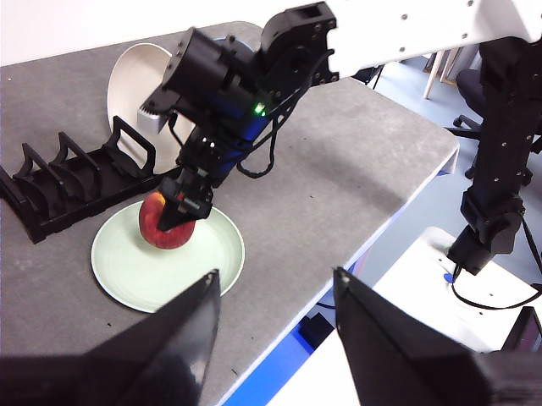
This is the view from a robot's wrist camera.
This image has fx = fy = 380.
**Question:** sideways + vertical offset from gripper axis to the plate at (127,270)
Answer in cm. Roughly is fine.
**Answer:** 20 centimetres to the left and 19 centimetres down

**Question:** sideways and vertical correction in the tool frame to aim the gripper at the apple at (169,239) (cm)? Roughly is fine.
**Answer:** 14 centimetres to the left and 14 centimetres down

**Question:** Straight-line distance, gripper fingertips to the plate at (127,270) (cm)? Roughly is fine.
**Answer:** 43 centimetres

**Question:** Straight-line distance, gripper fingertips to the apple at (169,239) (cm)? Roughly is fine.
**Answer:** 39 centimetres

